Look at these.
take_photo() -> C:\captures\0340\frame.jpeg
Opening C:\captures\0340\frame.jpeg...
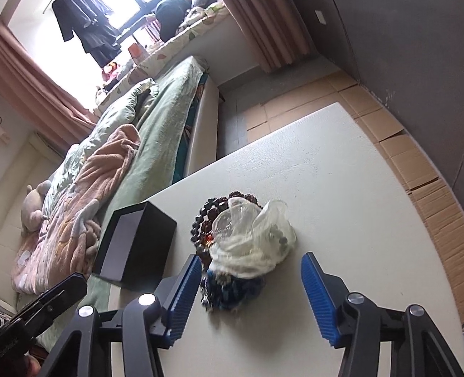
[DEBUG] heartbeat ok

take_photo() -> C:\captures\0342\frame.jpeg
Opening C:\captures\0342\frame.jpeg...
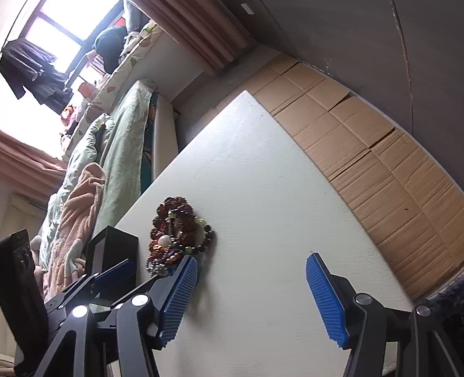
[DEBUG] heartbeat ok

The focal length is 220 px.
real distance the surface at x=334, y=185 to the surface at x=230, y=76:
48 inches
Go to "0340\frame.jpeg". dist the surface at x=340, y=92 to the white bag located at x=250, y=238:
44 inches
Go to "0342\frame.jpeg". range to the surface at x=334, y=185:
25 inches
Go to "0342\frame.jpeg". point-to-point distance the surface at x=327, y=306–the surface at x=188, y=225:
8 inches
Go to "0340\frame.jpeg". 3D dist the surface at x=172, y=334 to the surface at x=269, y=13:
65 inches
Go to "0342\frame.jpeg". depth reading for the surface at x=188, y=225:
10 inches
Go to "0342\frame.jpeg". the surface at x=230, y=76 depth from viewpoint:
58 inches
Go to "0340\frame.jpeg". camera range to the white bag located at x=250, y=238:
7 inches
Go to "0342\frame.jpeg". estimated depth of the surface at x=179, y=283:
4 inches
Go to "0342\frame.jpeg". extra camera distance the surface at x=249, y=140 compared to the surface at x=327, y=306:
7 inches
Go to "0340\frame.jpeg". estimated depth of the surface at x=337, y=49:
38 inches
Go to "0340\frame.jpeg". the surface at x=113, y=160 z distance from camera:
25 inches
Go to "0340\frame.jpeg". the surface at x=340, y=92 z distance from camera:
39 inches
